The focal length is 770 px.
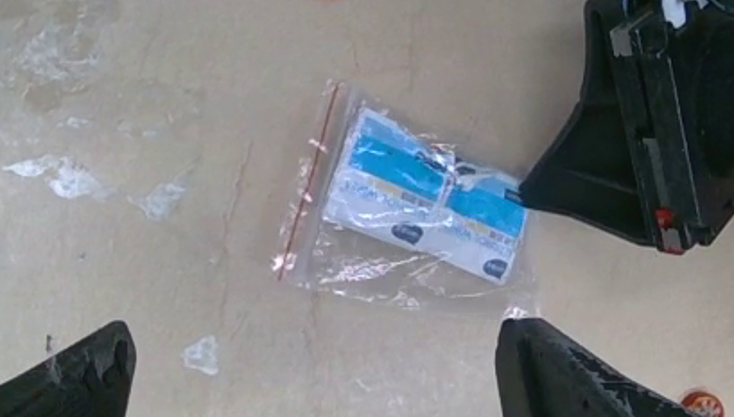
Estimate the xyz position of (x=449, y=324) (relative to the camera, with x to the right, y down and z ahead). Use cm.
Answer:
(3.9, 5.5, 36.9)

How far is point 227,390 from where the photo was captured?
13.34 inches

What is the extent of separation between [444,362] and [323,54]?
15.4 cm

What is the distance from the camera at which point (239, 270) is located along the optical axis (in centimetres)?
33.8

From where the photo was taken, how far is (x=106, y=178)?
319 millimetres

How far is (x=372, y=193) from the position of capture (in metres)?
0.35

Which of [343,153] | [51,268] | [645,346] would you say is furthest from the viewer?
[645,346]

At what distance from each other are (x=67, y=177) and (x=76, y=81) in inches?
1.53

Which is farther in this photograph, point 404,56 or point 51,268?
point 404,56

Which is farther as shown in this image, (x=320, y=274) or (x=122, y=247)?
(x=320, y=274)

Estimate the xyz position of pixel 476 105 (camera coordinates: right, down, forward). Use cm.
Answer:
(5.2, -4.9, 36.7)

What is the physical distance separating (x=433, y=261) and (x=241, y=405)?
109 millimetres

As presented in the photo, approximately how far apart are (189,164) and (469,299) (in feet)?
0.48

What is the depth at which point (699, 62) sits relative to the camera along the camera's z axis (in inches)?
10.21

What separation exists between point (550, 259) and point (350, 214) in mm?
107

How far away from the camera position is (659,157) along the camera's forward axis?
0.27m

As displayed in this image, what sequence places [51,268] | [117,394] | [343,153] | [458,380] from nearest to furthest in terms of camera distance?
[117,394] < [51,268] < [343,153] < [458,380]

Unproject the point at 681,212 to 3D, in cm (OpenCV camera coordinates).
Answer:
(11.4, 0.2, 27.8)

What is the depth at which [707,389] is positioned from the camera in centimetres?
41.8

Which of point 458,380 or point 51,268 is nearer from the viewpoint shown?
point 51,268

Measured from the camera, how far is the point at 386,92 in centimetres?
35.3

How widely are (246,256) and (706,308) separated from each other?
25.0 centimetres

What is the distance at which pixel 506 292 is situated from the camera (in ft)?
1.24
